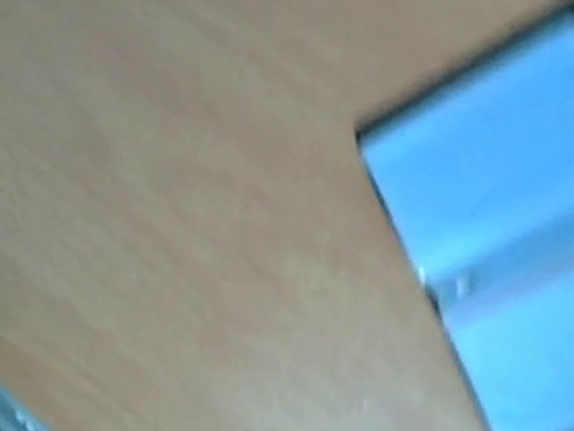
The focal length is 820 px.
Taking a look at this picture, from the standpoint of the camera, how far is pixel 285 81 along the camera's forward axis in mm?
361

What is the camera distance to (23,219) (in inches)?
17.24

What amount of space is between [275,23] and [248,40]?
0.015 m

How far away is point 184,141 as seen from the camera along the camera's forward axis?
0.387 m

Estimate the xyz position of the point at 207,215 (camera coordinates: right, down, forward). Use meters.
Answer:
(-0.035, 0.000, 0.377)

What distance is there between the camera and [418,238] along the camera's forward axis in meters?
0.315

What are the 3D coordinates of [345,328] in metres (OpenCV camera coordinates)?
(0.025, 0.047, 0.337)

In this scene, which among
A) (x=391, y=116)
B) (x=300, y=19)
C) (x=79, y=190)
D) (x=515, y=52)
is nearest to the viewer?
(x=515, y=52)

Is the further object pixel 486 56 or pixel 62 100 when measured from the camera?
pixel 62 100

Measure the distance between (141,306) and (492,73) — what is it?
0.197m

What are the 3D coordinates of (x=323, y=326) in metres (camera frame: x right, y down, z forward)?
(0.016, 0.047, 0.343)

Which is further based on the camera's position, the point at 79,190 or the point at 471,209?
the point at 79,190

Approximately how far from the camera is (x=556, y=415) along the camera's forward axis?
285 millimetres

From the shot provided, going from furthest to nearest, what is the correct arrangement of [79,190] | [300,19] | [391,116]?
1. [79,190]
2. [300,19]
3. [391,116]

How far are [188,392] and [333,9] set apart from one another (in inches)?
7.22

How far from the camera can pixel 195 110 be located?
0.385 m

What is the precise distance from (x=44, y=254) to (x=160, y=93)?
105mm

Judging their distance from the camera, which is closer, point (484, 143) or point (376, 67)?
point (484, 143)

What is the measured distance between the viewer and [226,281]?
370mm

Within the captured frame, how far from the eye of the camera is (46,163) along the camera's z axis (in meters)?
0.432

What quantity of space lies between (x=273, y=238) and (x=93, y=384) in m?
0.124

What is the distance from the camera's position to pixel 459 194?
0.308 metres

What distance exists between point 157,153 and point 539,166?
184 millimetres
